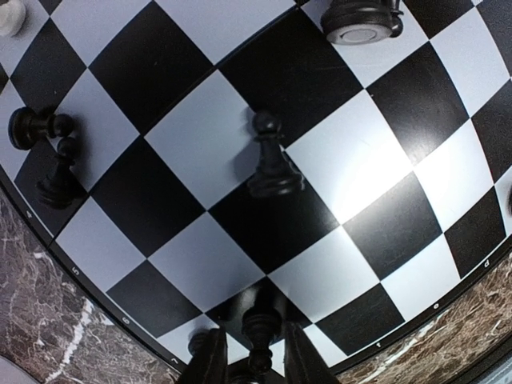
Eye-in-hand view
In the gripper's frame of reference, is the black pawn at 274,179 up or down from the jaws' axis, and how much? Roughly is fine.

Up: 6 cm

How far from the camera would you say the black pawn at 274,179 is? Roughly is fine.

7 cm

